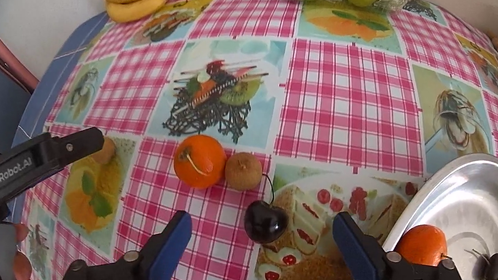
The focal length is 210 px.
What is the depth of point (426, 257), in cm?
8.3
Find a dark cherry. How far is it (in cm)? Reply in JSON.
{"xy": [266, 221], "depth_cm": 12.0}
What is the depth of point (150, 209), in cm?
15.4
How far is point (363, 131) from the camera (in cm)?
15.1
